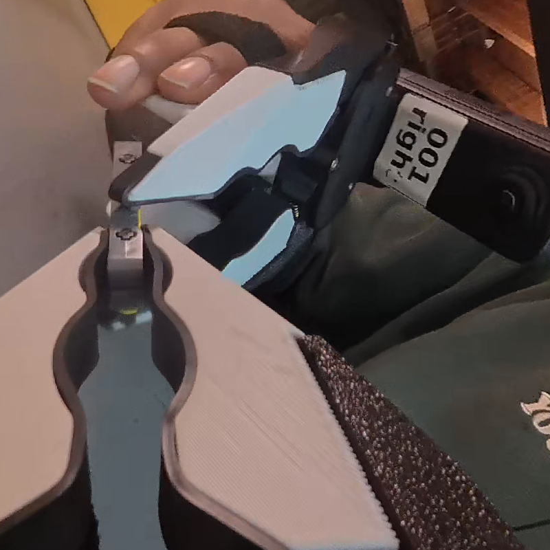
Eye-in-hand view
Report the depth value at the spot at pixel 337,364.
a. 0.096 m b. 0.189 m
a. 0.096 m
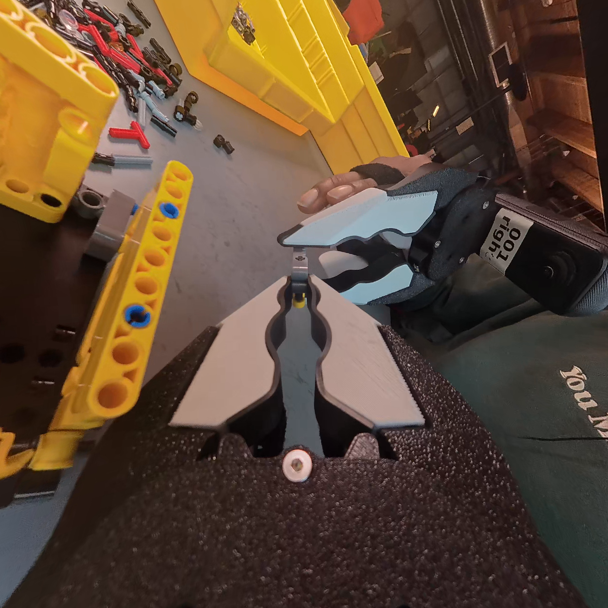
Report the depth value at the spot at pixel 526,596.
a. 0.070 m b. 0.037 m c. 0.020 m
b. 0.037 m
